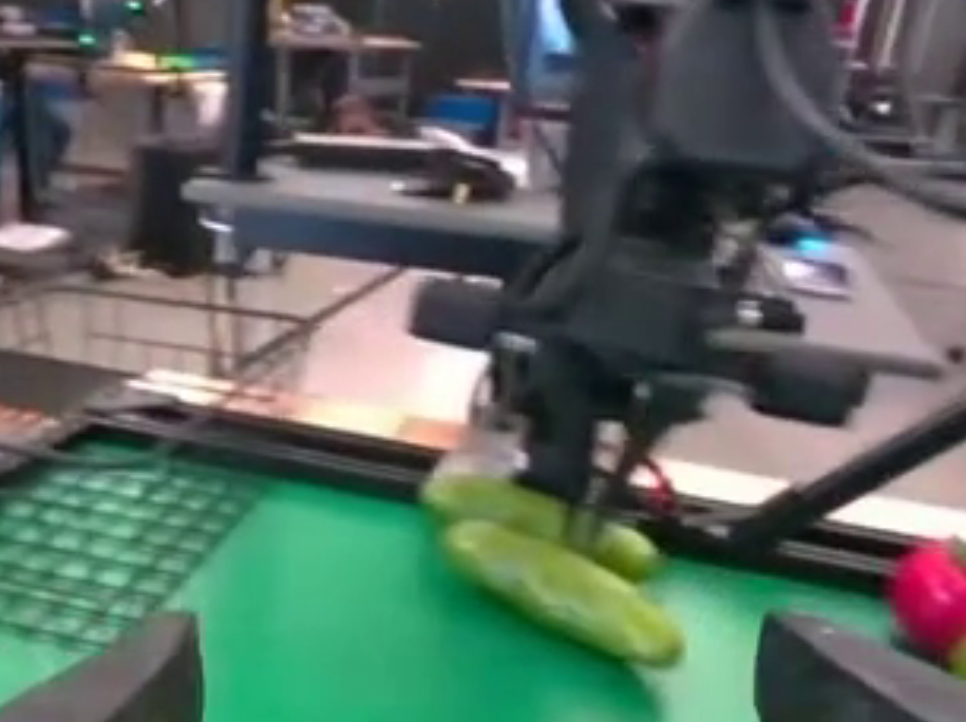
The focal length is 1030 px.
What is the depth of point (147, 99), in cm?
504.0
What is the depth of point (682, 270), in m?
0.423
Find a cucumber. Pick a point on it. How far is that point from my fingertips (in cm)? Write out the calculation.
Where the fingertips would meet: pixel (487, 655), depth ≈ 11.0 cm
Cucumber: pixel (543, 577), depth ≈ 59.3 cm
Forward = object depth − fingertip depth = 59.3 − 11.0 = 48.3 cm
Right of the fingertips ≈ 7.7 cm
Down from the fingertips ≈ 4.0 cm
Total distance = √(forward² + right² + down²) = √(48.3² + 7.7² + 4.0²) = 49.1 cm
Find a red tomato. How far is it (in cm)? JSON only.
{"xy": [958, 590], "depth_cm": 57.7}
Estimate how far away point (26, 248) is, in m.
4.445
